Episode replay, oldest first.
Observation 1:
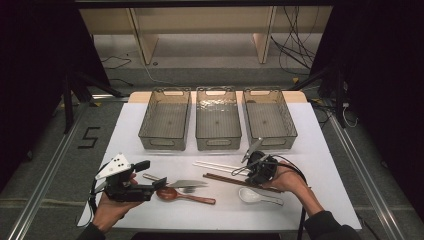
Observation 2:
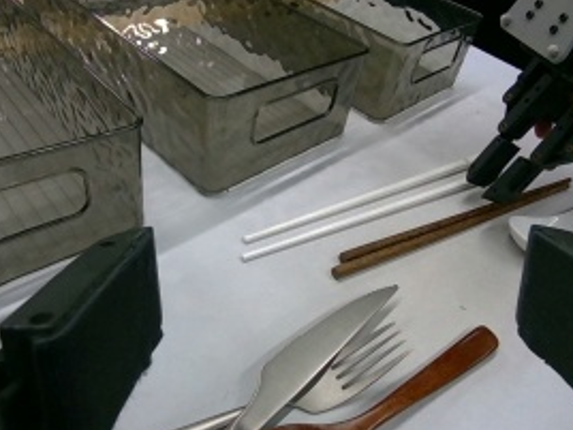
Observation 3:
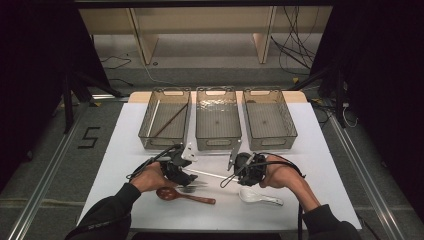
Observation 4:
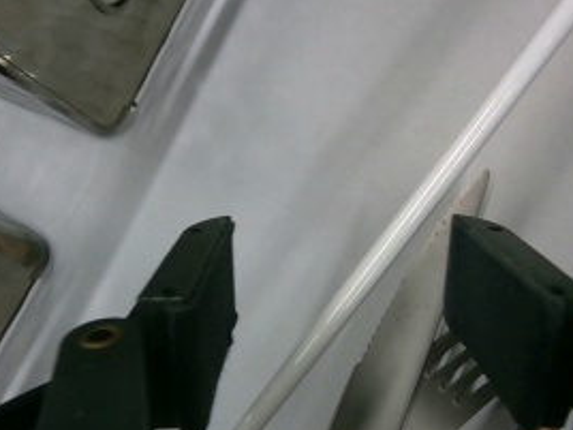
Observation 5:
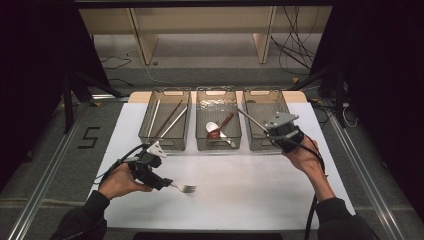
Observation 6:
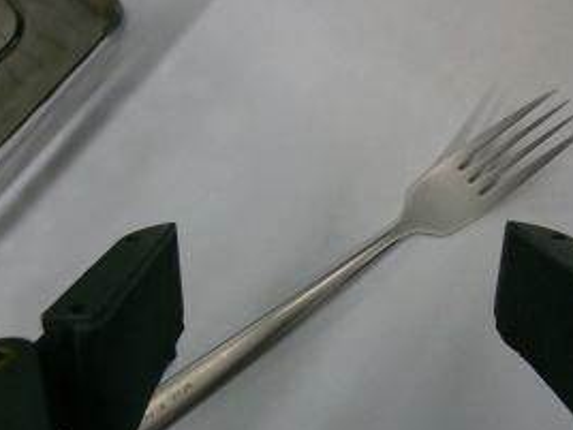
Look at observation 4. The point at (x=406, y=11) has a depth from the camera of 0.172 metres.
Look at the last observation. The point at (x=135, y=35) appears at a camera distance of 0.184 metres.
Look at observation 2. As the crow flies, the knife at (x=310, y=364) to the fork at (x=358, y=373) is 0.026 metres.
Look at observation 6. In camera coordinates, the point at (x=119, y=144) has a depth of 0.175 metres.
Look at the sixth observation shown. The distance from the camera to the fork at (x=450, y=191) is 0.167 metres.
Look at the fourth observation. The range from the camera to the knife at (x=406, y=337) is 0.140 metres.
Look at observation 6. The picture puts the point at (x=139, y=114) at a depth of 0.177 metres.
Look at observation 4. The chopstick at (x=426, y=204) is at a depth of 0.155 metres.
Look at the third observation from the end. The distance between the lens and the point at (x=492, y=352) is 0.083 metres.
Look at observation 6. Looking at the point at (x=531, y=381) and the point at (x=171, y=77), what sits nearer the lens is the point at (x=531, y=381).
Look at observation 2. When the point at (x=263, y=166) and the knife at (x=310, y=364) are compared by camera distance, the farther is the point at (x=263, y=166).
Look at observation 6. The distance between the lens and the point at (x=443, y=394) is 0.155 metres.
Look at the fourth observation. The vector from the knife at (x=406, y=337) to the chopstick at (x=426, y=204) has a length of 0.045 metres.
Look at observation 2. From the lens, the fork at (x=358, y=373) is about 0.236 metres away.
